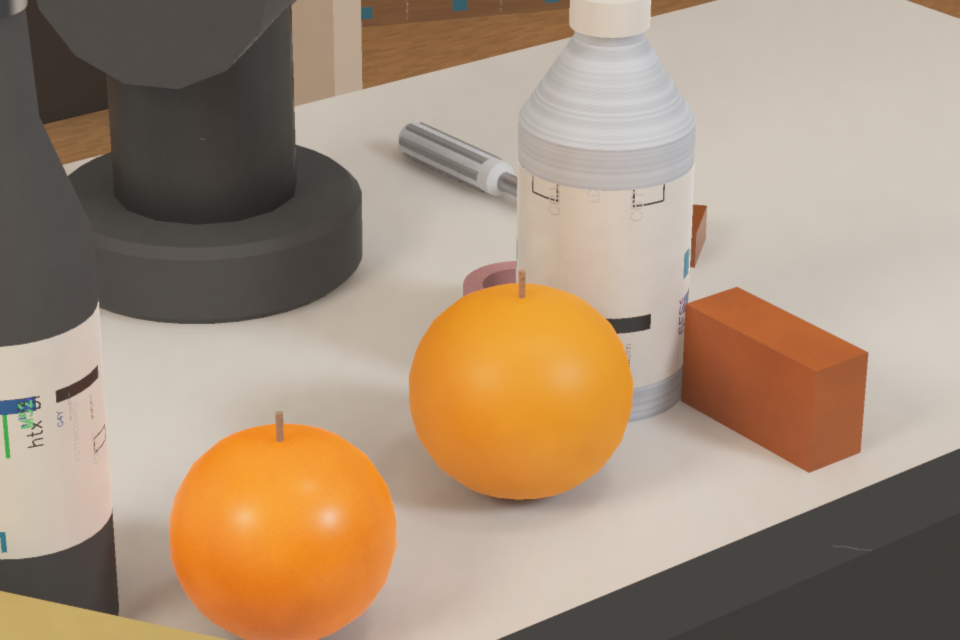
(1) Estimate the distance from the camera to the screwdriver @ (457, 159). I need it in m. Digits only.
Solution: 1.175
(2) How much more distant from the viewpoint is the surface at (513, 231) than the bottle @ (612, 190), in m? Digits only.
Solution: 0.211
(3) Is the distance from the camera to the surface at (153, 61) smaller than the distance from the camera to the surface at (99, 82)?
Solution: Yes.
(4) How far away does the block @ (774, 378) sit from the point where this was shot, in m? Digits only.
Solution: 0.930
